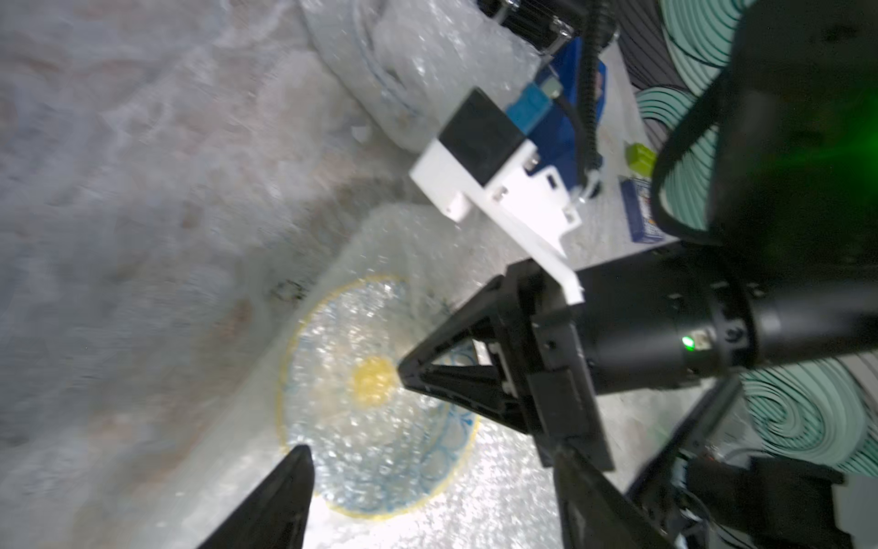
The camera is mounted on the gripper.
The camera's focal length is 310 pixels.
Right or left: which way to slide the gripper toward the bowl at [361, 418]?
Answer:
Left
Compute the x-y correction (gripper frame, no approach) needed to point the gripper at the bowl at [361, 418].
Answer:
Left 0.041 meters, then down 0.057 meters
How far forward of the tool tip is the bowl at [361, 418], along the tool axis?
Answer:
0.059 meters
